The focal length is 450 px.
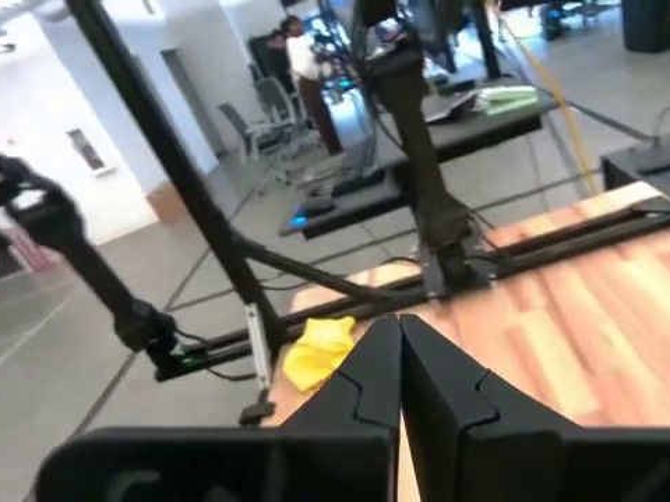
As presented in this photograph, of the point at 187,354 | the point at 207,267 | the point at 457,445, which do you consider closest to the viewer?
the point at 457,445

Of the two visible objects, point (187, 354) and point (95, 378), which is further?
point (95, 378)

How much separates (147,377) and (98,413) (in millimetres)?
306

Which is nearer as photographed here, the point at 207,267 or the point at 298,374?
the point at 298,374

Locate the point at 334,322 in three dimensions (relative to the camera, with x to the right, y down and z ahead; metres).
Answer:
(0.000, 0.124, 0.790)

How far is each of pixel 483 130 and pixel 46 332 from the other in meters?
4.160

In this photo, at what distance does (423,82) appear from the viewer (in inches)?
24.93

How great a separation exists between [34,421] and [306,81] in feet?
12.624

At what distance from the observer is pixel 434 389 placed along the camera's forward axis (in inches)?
2.80

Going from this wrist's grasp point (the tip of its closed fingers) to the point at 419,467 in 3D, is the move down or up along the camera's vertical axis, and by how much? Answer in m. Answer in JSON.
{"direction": "down", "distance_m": 0.021}

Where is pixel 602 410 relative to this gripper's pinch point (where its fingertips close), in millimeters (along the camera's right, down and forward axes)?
(292, 165, 395)

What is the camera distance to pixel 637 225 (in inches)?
29.26

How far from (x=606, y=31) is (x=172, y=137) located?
6340 mm

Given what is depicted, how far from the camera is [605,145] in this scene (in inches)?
121.41

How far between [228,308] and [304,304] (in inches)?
92.81

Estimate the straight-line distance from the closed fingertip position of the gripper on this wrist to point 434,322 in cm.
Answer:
67.9

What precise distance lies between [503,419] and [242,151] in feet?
20.217

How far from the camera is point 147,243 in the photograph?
5.321m

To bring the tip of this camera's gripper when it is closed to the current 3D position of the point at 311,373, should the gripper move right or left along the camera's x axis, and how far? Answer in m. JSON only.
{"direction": "left", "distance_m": 0.053}

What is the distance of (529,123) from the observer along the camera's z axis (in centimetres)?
108.6

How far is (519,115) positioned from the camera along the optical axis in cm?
107.7

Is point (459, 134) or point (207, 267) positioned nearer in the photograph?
point (459, 134)

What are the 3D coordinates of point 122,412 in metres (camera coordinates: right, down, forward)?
(-1.164, 0.886, 2.550)

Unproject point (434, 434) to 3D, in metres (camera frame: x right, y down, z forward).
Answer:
(0.016, 0.030, 0.073)

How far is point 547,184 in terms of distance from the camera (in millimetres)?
2925

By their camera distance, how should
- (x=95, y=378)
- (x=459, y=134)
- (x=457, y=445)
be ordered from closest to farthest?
1. (x=457, y=445)
2. (x=459, y=134)
3. (x=95, y=378)

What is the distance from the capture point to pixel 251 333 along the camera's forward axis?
85.1cm
